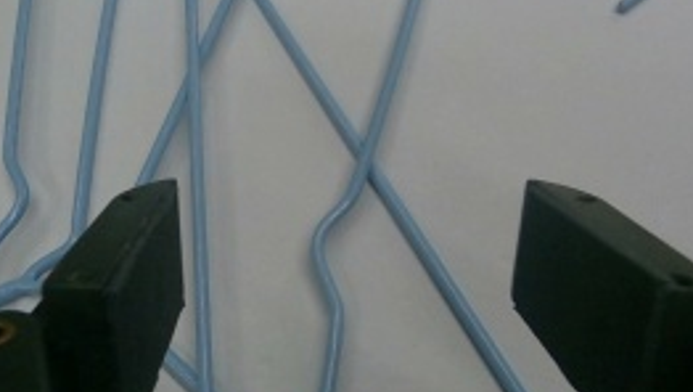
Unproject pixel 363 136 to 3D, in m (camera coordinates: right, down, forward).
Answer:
(0.005, -0.021, 0.202)

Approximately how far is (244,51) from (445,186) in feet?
0.303

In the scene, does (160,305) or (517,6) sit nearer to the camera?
(160,305)

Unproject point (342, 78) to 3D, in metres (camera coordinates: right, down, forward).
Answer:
(-0.002, -0.043, 0.213)

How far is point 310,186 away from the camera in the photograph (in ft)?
0.631

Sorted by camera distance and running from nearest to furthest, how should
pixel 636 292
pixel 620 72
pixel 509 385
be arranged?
pixel 636 292, pixel 509 385, pixel 620 72

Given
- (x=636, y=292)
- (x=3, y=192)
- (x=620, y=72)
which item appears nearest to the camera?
(x=636, y=292)

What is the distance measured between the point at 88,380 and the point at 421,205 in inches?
5.33

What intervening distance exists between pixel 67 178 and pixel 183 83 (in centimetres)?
5.4

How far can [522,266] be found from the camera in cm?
10.4

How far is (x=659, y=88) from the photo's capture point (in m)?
0.211

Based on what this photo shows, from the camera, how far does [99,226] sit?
0.264 feet

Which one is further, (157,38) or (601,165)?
(157,38)

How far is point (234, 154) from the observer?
7.78 inches

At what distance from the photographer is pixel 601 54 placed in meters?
0.218

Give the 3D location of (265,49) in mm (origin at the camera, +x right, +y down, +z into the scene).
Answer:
(-31, -56, 219)

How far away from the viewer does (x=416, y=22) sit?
0.225 metres

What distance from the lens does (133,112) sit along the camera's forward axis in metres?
0.206

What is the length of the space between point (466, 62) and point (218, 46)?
3.71 inches

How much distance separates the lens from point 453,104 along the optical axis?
0.680 feet

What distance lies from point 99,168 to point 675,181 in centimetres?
19.2

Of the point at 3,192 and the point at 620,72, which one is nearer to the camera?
the point at 3,192

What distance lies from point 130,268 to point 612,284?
63 mm
